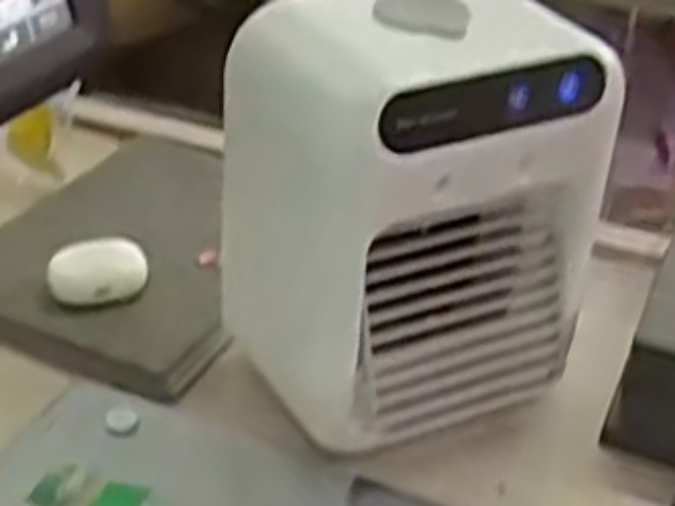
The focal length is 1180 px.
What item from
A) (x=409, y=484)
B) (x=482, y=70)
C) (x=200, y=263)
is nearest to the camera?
(x=482, y=70)

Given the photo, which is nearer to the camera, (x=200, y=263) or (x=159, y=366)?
(x=159, y=366)

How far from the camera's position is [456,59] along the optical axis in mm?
505

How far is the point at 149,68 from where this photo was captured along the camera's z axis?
179.5cm

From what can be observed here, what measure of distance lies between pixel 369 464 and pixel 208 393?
0.10m

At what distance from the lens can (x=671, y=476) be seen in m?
0.61

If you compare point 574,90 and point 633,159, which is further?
point 633,159

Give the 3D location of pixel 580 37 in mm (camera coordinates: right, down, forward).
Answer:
(111, -99, 548)

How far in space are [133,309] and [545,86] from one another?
0.27 metres

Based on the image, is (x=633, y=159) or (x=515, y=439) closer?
(x=515, y=439)

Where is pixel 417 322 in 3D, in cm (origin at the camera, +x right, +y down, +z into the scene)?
(3.8, 3.3, 57.2)

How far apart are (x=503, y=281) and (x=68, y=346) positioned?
23.9 cm

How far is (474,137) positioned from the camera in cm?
51.7

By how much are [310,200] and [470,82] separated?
90 millimetres

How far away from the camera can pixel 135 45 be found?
5.738 feet

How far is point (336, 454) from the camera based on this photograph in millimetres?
588

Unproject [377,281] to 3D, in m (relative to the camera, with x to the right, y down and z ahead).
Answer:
(0.018, 0.013, 0.551)

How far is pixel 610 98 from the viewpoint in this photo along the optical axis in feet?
1.78

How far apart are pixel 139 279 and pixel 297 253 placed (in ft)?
0.52

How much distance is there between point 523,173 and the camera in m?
0.55

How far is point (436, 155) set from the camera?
0.51 m

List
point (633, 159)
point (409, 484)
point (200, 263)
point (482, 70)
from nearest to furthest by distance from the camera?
point (482, 70) < point (409, 484) < point (200, 263) < point (633, 159)

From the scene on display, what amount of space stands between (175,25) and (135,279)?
1074 mm
